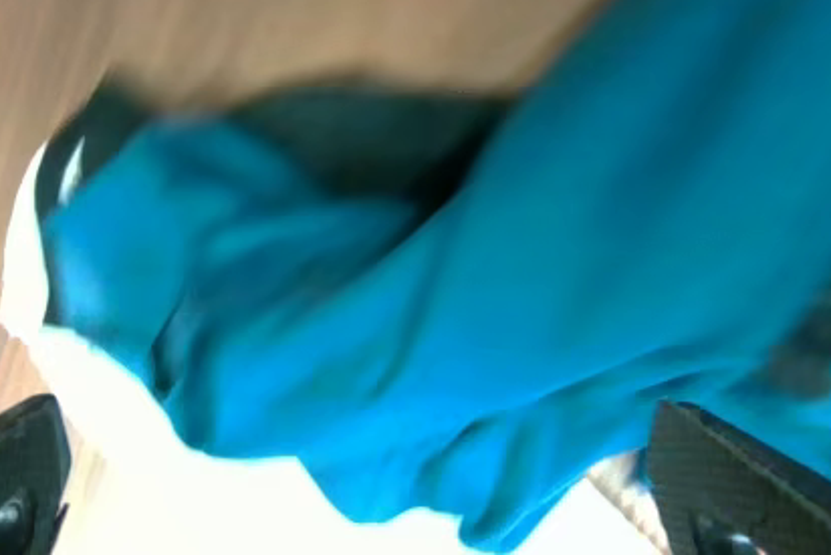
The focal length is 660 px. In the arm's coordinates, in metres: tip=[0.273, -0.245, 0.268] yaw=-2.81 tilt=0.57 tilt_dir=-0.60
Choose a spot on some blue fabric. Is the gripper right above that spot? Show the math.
Blue fabric: at (446, 354)
Going straight down, the gripper lands at: (549, 275)
Error right in the picture ≈ -0.050 m
Error up in the picture ≈ -0.042 m
Picture right, in the arm's axes = (cos(yaw), sin(yaw)) = (cos(-2.81), sin(-2.81)) = (-0.946, -0.326)
Picture up, in the arm's axes = (-sin(yaw), cos(yaw)) = (0.326, -0.946)
Move = error right * picture right + error up * picture up = -0.050 * (-0.946, -0.326) + (-0.042) * (0.326, -0.946) = (0.034, 0.056) m
New position = tip + move = (0.273, -0.245) + (0.034, 0.056) = (0.307, -0.189) m
Distance to move = sqrt(0.034^2 + 0.056^2) = 0.066 m
Lined up (within 0.02 m)? 0.066 >= 0.02, so no
